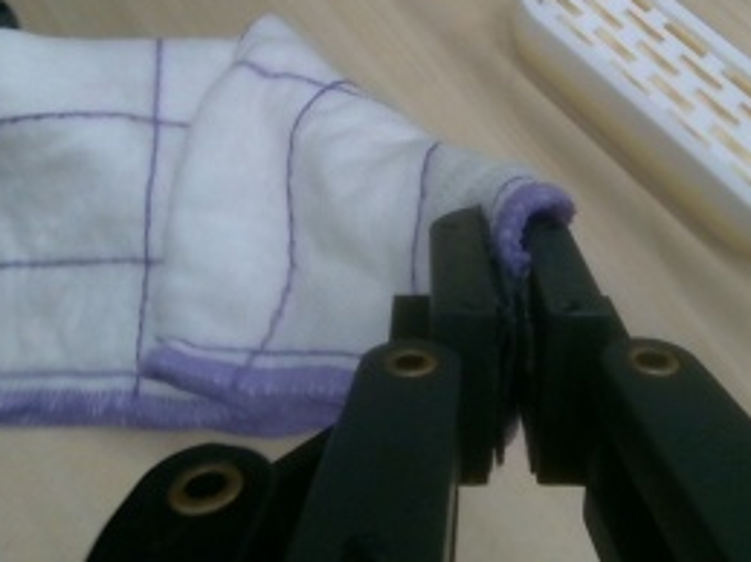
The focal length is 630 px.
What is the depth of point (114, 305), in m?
0.19
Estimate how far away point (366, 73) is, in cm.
26.5
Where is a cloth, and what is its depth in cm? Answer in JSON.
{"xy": [181, 195], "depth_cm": 18.1}
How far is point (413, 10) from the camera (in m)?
0.28
